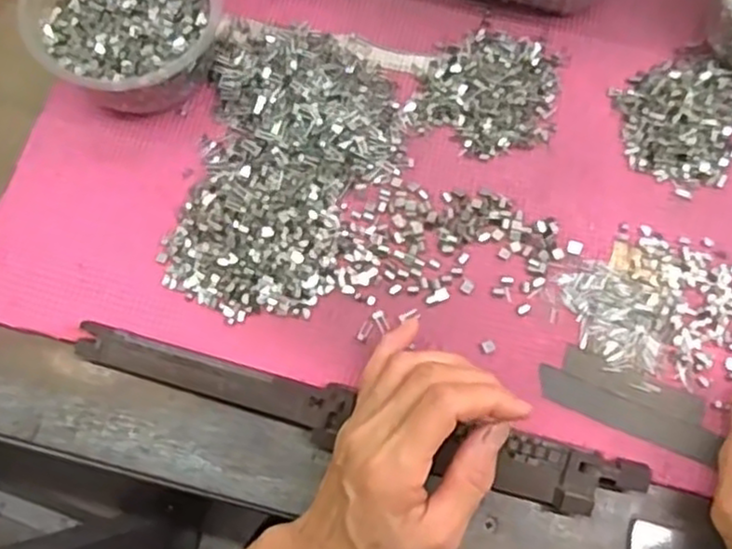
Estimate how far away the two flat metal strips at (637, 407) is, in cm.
39.9
